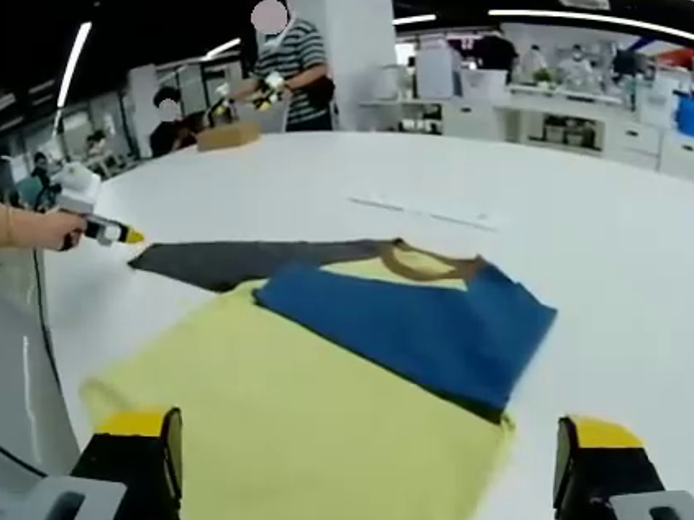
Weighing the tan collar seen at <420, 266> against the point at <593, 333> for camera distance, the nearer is the point at <593, 333>.
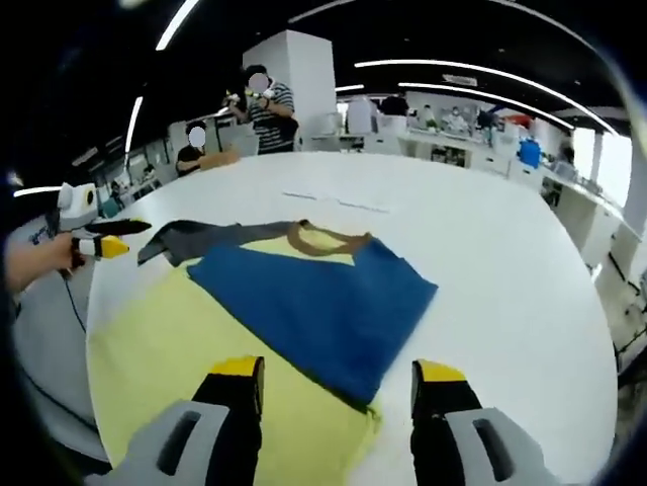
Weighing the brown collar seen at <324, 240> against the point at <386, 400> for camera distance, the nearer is the point at <386, 400>.
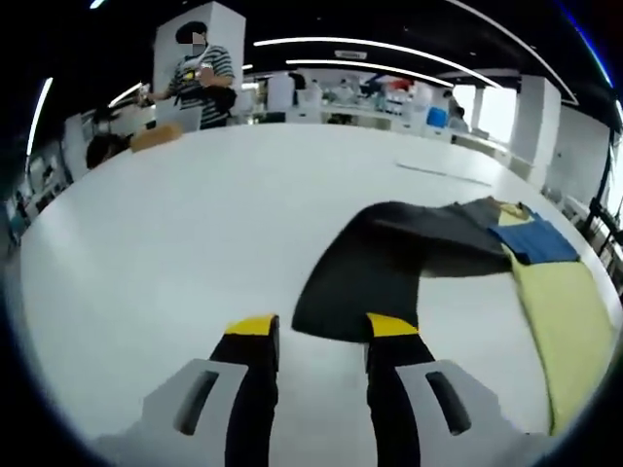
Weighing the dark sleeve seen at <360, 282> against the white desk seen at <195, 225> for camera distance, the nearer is the dark sleeve.
